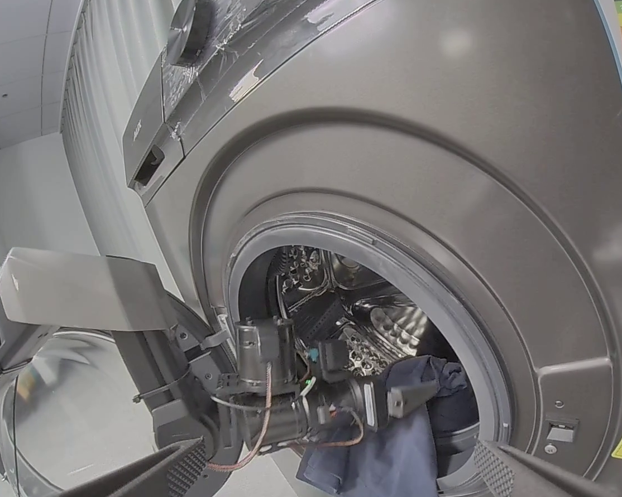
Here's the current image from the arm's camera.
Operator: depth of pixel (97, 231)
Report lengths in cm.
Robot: 305.0 cm
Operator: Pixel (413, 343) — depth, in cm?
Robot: 53.0 cm
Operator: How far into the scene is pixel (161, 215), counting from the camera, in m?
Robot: 0.376 m
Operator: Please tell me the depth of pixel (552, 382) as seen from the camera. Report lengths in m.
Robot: 0.118 m
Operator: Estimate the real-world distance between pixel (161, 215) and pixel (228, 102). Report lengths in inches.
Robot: 9.0 in
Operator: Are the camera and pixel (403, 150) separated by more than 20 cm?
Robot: no
